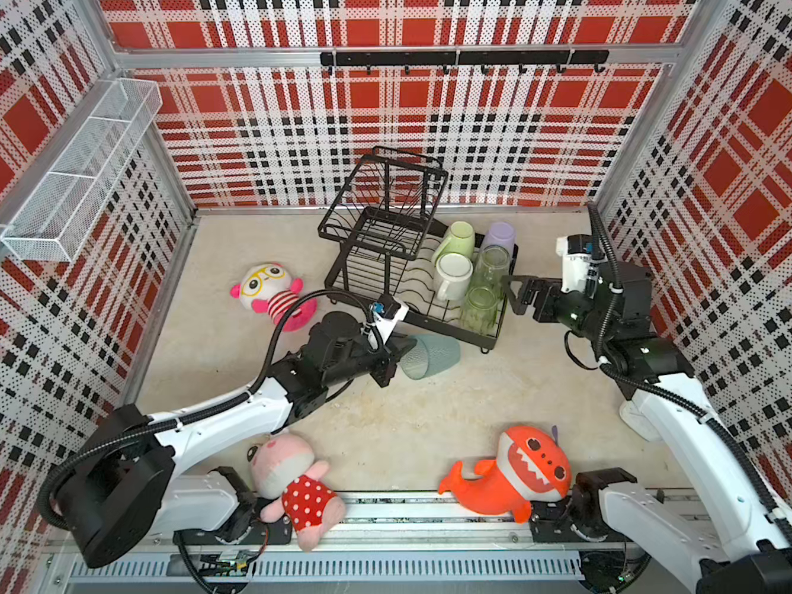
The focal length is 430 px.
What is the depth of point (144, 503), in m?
0.41
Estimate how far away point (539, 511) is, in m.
0.75
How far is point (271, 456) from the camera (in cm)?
75.1
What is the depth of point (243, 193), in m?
1.25
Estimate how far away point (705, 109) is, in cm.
87.9
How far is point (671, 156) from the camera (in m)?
0.98
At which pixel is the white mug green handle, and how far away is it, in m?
(460, 238), 1.011 m
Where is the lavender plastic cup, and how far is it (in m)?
(500, 233), 0.979 m
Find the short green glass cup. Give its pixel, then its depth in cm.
(482, 321), 93.5 cm
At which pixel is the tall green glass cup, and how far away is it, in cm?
(487, 286), 92.6 cm
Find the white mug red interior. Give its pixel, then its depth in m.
(454, 271), 0.966 m
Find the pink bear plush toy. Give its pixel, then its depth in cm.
(285, 472), 74.2 cm
